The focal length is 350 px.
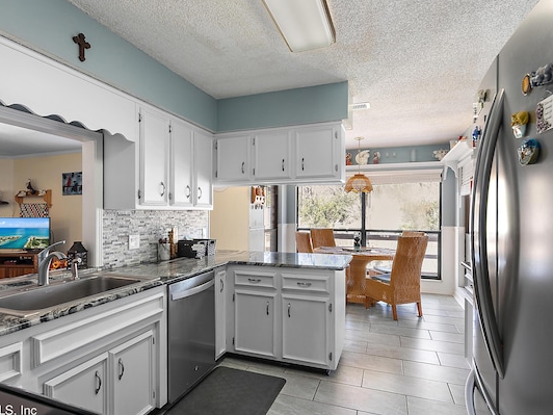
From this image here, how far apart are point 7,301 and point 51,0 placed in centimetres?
165

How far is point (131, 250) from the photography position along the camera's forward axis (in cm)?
289

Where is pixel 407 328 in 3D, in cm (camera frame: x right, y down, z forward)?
(156, 144, 426)

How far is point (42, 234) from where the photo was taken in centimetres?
509

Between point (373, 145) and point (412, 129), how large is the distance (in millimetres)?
1080

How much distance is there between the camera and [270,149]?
11.6 feet

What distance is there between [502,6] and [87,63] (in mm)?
2507

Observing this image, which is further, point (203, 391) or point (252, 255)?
point (252, 255)

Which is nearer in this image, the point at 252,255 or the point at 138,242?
the point at 138,242

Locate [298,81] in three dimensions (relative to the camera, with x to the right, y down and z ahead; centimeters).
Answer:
(20, -116, 325)

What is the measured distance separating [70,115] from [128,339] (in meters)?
1.36

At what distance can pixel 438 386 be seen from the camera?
2.83m

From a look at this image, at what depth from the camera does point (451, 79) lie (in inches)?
129

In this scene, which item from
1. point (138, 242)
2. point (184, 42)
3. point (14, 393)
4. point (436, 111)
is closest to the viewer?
point (14, 393)

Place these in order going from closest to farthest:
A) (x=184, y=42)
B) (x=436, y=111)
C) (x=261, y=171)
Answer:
(x=184, y=42), (x=261, y=171), (x=436, y=111)

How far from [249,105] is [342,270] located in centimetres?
188

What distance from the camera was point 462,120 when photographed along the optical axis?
15.4ft

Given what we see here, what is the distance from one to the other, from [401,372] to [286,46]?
281 centimetres

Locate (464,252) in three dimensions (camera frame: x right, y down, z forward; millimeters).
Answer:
(2869, 688, 5564)

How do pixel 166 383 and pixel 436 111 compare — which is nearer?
pixel 166 383

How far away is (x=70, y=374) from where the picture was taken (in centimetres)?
159

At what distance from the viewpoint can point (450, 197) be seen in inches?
238

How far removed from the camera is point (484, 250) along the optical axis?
997 millimetres
